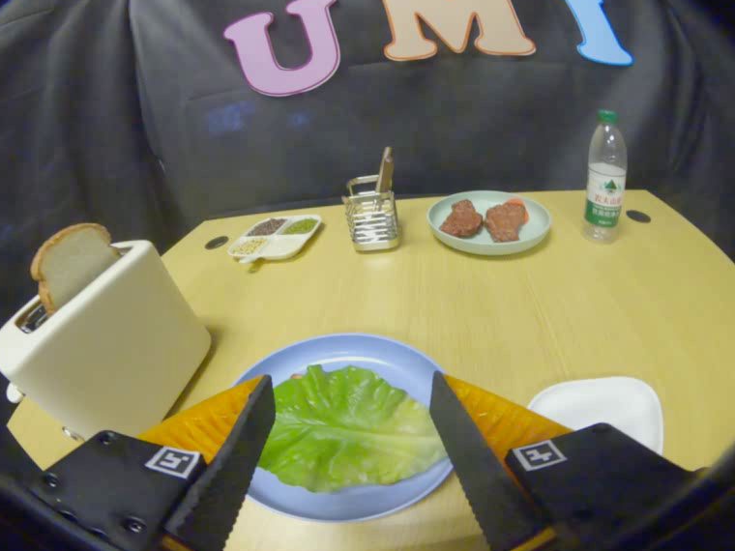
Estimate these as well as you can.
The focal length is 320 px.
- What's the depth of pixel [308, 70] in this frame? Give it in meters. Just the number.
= 0.627
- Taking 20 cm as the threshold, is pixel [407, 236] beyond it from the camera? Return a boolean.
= True
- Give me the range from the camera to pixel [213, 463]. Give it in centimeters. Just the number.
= 6.9
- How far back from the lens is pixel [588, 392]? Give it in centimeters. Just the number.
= 22.3
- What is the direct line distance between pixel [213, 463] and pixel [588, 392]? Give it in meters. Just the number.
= 0.300
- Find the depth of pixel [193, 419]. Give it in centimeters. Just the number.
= 9.6
